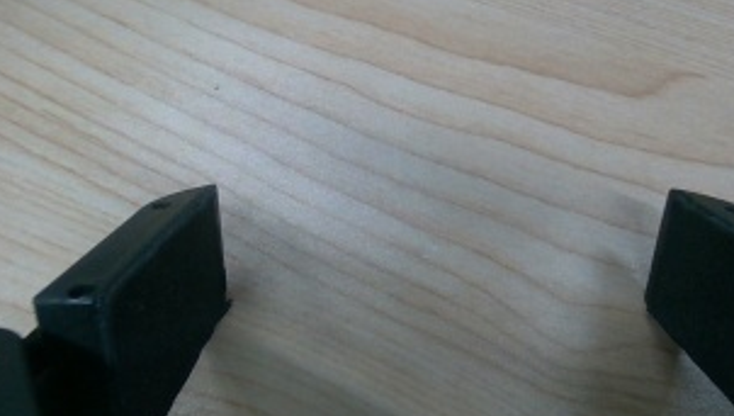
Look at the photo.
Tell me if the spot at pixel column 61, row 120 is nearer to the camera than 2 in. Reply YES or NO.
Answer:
NO.
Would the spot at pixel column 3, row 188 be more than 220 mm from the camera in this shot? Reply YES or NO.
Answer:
NO.
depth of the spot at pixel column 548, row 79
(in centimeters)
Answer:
About 12.3 cm.
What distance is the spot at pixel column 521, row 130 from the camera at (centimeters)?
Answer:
About 11.7 cm.
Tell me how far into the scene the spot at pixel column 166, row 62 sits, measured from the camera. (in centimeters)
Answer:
About 12.9 cm.
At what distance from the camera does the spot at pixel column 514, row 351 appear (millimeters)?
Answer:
About 96 mm.
